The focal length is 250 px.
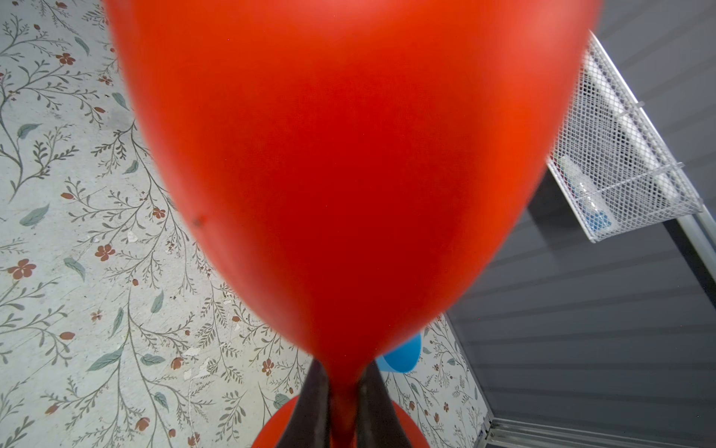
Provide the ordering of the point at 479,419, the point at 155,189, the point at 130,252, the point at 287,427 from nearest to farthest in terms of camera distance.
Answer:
the point at 287,427 < the point at 130,252 < the point at 155,189 < the point at 479,419

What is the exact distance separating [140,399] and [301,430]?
34.1 centimetres

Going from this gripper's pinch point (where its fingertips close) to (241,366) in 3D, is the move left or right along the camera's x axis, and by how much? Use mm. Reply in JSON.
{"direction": "left", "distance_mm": 147}

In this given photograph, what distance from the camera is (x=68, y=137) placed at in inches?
12.83

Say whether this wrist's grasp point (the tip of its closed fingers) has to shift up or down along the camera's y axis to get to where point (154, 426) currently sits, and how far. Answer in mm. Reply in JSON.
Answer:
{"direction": "down", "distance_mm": 163}

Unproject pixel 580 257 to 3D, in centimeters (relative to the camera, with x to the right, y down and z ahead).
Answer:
(44.6, 6.6, 47.7)

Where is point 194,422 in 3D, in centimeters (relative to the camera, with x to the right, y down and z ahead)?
(-18.1, 22.5, 29.9)

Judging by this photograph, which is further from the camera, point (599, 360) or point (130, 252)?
point (599, 360)

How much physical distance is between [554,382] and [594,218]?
0.39 m

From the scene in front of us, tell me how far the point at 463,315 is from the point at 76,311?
73.7 centimetres

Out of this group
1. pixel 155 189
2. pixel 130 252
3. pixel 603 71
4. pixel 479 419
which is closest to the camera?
pixel 130 252

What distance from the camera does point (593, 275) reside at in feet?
1.54

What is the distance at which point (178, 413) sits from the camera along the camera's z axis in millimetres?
293

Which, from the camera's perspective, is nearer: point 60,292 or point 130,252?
point 60,292

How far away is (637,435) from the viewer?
47.1cm

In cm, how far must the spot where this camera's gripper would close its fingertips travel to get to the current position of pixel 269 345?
33.1

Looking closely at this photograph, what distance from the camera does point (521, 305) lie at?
0.56m

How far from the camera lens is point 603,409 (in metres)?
0.50

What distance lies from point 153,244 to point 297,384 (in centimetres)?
27.8

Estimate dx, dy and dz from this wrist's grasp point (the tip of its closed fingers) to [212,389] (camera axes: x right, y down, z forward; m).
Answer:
(-0.172, 0.151, 0.224)

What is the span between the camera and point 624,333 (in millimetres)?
455

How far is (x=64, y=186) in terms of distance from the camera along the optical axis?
30.6 cm

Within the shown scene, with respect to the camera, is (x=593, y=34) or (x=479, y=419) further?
(x=479, y=419)

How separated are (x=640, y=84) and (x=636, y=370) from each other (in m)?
0.46

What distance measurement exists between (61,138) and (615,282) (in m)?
0.89

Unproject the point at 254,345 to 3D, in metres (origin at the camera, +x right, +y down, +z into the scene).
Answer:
(-0.136, 0.170, 0.366)

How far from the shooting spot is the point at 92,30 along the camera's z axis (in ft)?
1.29
